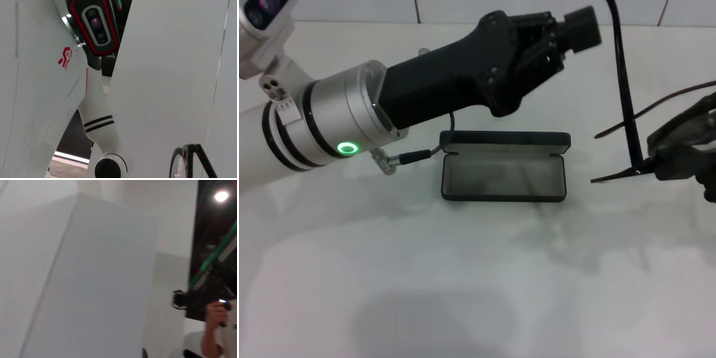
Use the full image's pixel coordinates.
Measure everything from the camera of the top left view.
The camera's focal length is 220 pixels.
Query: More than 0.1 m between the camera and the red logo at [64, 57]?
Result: Yes
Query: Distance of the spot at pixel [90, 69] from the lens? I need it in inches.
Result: Maybe 18.0 in.
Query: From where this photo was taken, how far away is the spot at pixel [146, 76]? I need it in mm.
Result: The depth is 788 mm.
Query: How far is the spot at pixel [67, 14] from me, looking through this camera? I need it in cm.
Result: Somewhere near 25.8 cm.
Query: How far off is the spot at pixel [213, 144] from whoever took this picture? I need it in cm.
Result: 70.4 cm, roughly.
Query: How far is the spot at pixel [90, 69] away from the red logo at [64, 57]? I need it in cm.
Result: Approximately 17.2 cm.
